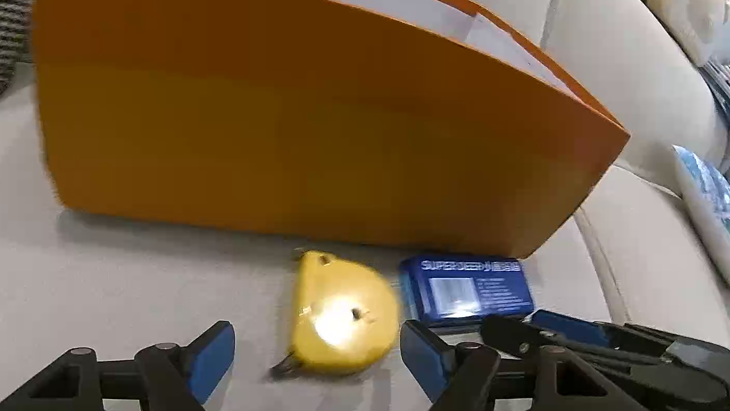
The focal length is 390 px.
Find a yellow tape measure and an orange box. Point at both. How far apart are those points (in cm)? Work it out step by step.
Yellow tape measure: at (341, 330), depth ≈ 15.4 cm
Orange box: at (295, 122), depth ≈ 13.4 cm
Offset across the image ≈ 8.0 cm
Depth offset = 15.4 − 13.4 = 2.0 cm
Distance = √(offset across the image² + depth offset²) = √(8.0² + 2.0²) = 8.2 cm
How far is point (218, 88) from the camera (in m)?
0.119
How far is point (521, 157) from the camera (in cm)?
15.7
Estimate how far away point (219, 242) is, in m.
0.181
